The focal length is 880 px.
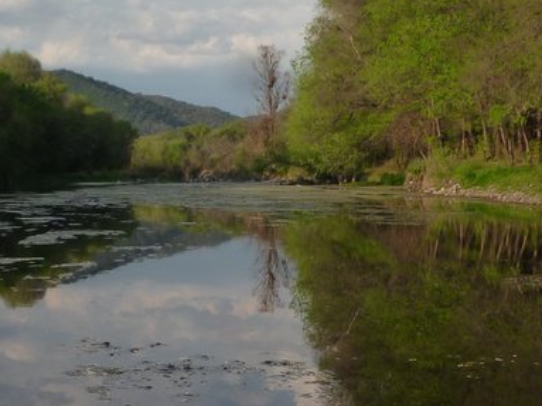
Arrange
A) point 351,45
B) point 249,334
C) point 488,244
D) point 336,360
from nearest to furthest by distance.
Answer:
point 336,360
point 249,334
point 488,244
point 351,45

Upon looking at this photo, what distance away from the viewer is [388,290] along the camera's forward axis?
44.3 feet

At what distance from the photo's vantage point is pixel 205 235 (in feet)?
80.7

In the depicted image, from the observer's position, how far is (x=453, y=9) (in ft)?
138

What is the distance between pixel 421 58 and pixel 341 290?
31.6 metres

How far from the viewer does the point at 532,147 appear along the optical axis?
141ft

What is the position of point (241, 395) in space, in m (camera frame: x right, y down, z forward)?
(-0.27, 1.72, 7.91)

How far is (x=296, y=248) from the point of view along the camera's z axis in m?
20.3

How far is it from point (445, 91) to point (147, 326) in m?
33.9

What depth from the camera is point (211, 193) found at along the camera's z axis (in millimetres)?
59191

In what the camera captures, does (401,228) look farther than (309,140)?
No

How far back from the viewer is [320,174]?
7856cm

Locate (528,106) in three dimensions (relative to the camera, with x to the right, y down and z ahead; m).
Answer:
(10.62, -3.98, 36.61)

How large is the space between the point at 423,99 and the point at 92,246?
2973cm

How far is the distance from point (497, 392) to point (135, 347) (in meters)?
4.13

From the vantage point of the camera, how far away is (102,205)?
4084 centimetres

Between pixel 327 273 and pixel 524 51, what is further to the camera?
pixel 524 51

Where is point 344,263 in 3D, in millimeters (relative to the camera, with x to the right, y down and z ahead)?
(1405, 1162, 16950)

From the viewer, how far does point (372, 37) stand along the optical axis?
172ft

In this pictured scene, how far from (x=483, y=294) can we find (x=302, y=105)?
160ft

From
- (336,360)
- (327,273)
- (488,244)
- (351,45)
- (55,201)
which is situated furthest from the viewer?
(351,45)

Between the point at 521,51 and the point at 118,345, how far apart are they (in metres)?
26.4

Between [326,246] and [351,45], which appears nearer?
[326,246]
